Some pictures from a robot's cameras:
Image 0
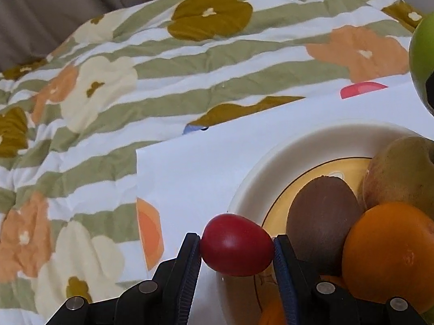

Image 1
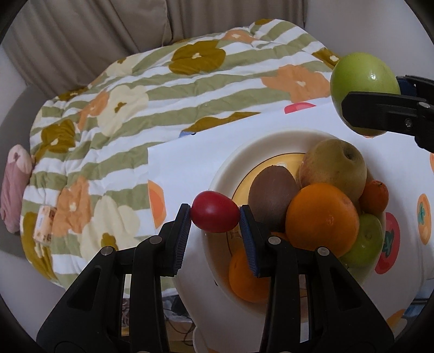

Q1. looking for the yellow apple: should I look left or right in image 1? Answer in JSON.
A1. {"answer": "right"}

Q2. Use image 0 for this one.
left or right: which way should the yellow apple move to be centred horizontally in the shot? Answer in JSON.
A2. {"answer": "left"}

